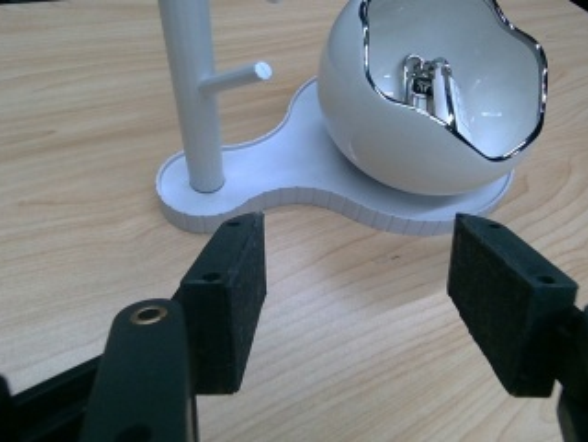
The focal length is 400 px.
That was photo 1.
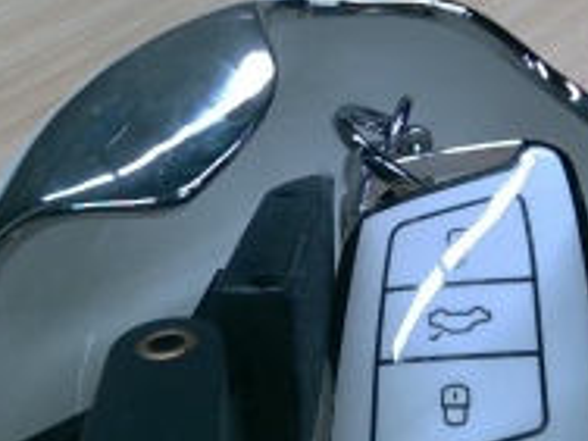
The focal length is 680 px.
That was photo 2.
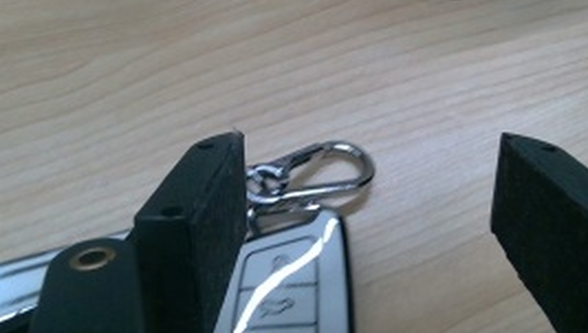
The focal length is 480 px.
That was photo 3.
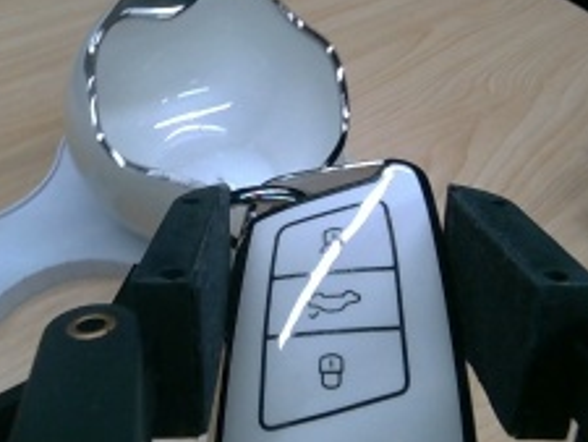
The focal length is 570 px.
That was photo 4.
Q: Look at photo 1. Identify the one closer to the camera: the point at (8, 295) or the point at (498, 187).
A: That would be the point at (8, 295).
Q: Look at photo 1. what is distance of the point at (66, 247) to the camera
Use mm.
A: The point at (66, 247) sits about 222 mm away.
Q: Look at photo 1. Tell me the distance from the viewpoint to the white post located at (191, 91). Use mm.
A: It's roughly 184 mm from the lens.
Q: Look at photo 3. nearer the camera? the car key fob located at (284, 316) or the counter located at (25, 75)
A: The car key fob is in front.
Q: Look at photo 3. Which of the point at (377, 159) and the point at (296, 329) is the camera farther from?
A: I'd go with the point at (377, 159).
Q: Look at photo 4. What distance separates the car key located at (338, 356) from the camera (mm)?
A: 83 mm from the camera.
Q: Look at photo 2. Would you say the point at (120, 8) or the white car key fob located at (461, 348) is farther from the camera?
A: I'd go with the point at (120, 8).
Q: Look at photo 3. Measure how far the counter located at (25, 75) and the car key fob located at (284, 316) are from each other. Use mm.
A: Somewhere around 140 mm.
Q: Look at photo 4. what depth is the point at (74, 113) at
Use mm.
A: Estimated at 236 mm.
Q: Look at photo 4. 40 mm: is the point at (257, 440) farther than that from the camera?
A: yes
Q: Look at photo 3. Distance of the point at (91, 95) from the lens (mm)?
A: I'd estimate 182 mm.
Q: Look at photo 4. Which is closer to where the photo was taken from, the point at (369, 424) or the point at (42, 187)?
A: The point at (369, 424) is the nearer one.
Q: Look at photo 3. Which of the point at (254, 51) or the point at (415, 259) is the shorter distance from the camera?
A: The point at (415, 259) is the nearer one.
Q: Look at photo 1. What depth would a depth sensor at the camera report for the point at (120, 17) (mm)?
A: The point at (120, 17) sits about 367 mm away.
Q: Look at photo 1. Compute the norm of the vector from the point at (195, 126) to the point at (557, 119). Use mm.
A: Just about 321 mm.
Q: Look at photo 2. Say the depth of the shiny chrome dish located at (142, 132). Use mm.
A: About 99 mm.
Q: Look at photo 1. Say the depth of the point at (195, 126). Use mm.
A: The depth is 201 mm.
